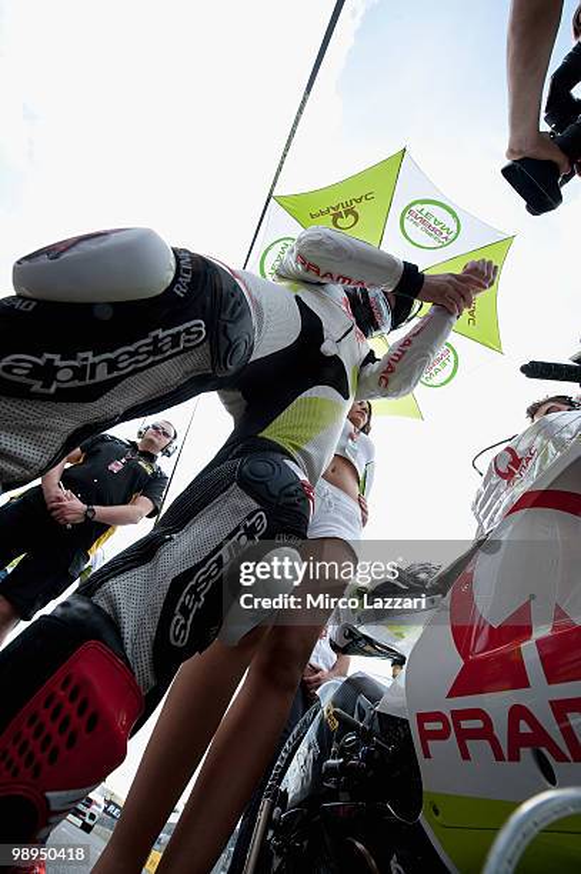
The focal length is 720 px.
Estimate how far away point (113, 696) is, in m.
1.25
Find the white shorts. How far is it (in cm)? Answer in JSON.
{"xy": [334, 514], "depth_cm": 247.5}
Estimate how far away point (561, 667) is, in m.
1.18
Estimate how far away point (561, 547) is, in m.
1.38
